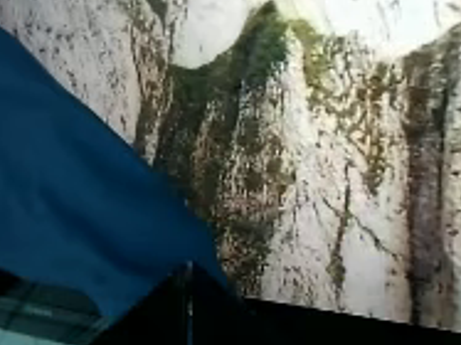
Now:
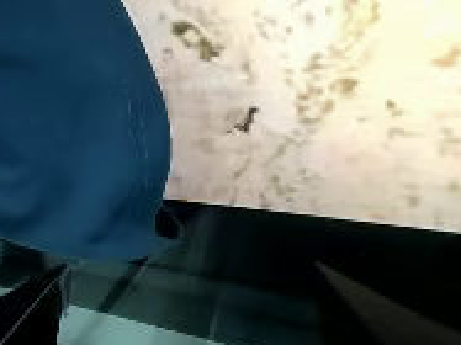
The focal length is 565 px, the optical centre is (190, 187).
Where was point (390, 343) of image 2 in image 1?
on the gripper
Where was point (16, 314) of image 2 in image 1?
on the gripper
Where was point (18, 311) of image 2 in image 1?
on the gripper
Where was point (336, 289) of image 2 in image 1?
on the gripper
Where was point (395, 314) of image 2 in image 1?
on the gripper
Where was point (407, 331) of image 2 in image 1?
on the gripper
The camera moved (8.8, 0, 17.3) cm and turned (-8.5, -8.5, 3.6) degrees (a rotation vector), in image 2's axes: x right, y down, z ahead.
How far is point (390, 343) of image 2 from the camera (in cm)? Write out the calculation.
In image 1: it moves with the camera, so can't triangulate
Estimated depth: about 13.5 cm
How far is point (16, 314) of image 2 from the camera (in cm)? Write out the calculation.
In image 1: it moves with the camera, so can't triangulate
Estimated depth: about 15.3 cm
